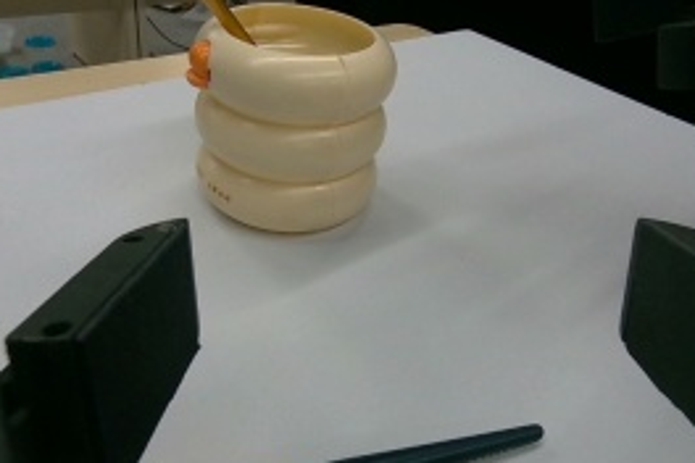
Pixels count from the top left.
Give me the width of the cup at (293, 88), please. About 94 millimetres, judging by the image.
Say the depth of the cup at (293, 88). I'd estimate 254 millimetres.
